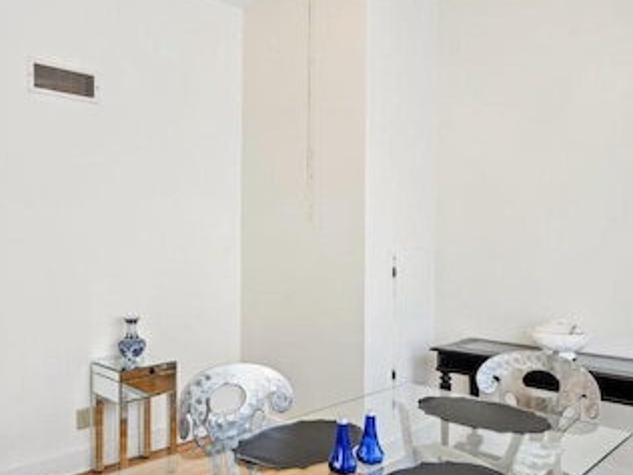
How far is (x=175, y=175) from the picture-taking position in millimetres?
3804

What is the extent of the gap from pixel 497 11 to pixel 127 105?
8.01 feet

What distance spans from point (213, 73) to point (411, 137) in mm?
1499

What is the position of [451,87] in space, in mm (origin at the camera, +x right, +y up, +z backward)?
(901, 1019, -3862)

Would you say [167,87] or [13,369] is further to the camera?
[167,87]

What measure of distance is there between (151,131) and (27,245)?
3.57 feet

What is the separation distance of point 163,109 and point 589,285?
9.30ft

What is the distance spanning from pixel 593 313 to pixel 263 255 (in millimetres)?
2104

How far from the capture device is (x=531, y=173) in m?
3.50

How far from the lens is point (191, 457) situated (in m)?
2.00

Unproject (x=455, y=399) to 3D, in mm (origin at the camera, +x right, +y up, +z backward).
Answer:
(585, -691, -2469)

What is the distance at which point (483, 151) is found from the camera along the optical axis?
12.2 feet

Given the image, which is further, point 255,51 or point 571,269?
point 255,51

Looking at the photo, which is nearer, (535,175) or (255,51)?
(535,175)

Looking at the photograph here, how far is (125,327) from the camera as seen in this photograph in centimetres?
352

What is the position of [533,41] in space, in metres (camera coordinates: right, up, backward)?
(1.31, 1.20, -3.50)

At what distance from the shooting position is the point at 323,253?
3627mm

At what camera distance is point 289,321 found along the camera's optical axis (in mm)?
3855

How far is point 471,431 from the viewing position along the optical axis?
2153 millimetres

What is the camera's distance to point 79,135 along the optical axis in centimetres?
328

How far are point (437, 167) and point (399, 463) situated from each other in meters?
2.46
